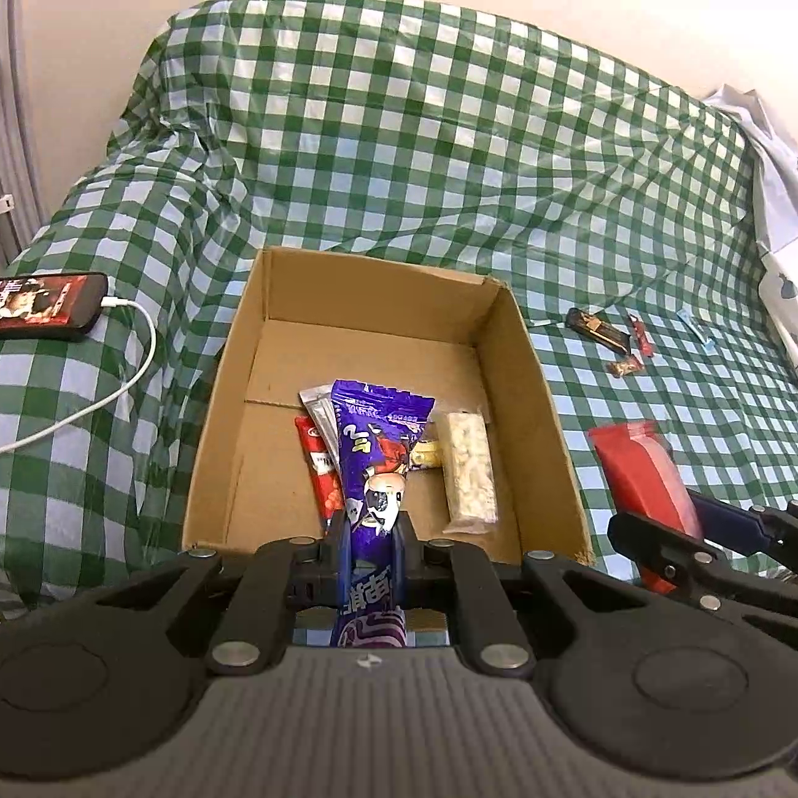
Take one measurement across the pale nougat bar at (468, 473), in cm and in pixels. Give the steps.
Real size ≈ 4.7 cm
Endpoints: (443, 478), (493, 470)
Size in pixels = √((493 − 443)² + (478 − 470)²) = 51 px
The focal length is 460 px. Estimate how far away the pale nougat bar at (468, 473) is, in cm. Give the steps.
Distance = focal length × real size ÷ size in pixels = 460 × 4.7 ÷ 51 = 42.4 cm
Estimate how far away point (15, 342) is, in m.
0.282
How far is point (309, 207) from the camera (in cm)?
67.2
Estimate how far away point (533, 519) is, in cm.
37.8
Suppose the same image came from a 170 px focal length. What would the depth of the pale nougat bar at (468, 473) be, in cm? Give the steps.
Distance = focal length × real size ÷ size in pixels = 170 × 4.7 ÷ 51 = 15.7 cm
